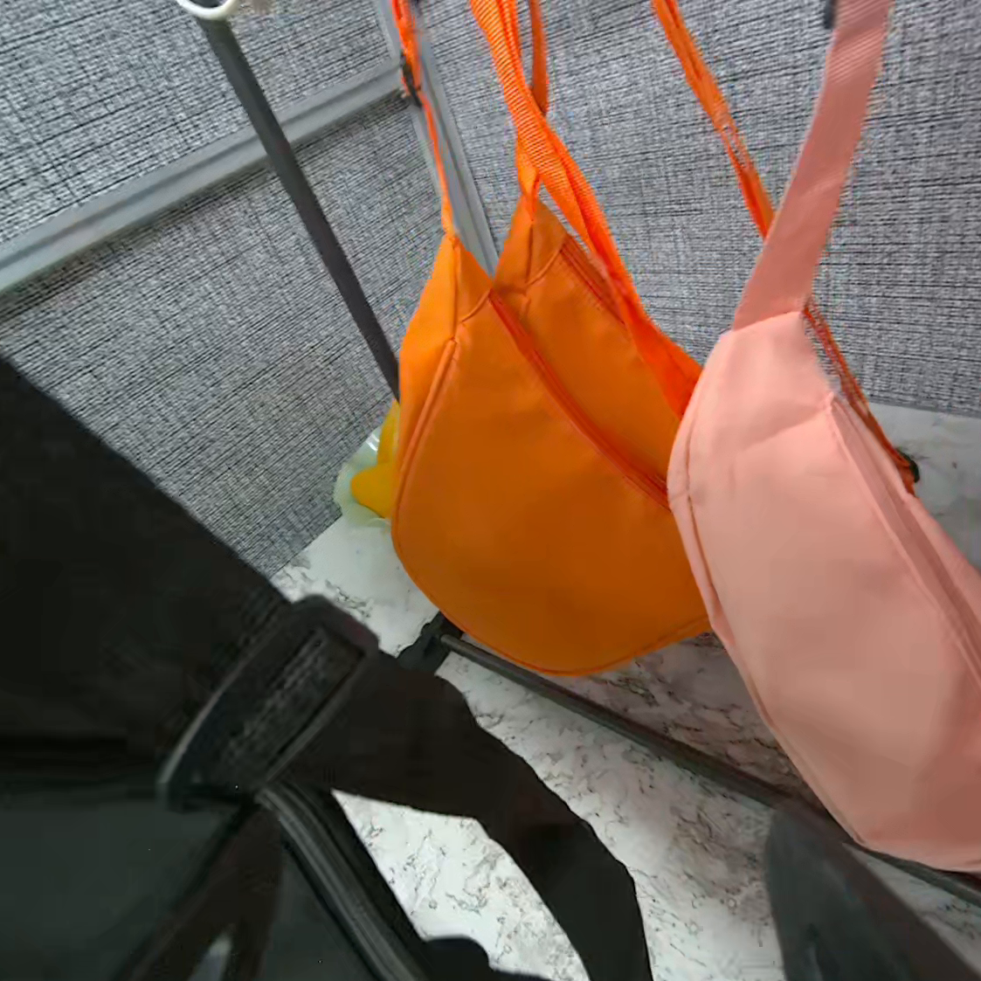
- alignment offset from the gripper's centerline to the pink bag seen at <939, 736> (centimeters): 19.8 right, 12.9 down
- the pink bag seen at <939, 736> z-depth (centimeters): 28.1
